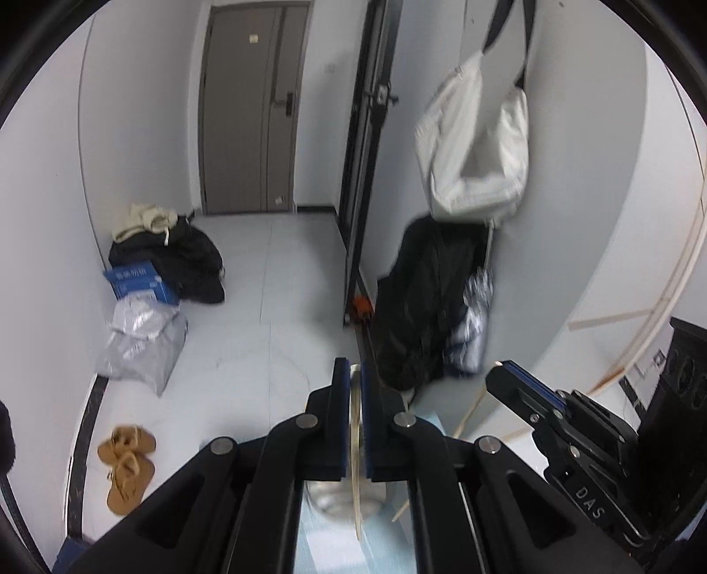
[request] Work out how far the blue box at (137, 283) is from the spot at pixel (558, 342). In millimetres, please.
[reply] Approx. 1429 millimetres.
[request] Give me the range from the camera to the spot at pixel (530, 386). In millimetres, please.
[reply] Approx. 120 millimetres.
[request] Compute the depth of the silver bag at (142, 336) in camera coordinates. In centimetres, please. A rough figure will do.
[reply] Approx. 86 centimetres.
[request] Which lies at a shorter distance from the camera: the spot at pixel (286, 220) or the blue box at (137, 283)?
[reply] The blue box at (137, 283).
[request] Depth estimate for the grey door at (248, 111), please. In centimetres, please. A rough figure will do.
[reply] Approx. 170 centimetres.
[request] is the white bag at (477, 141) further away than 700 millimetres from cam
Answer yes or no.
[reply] No.
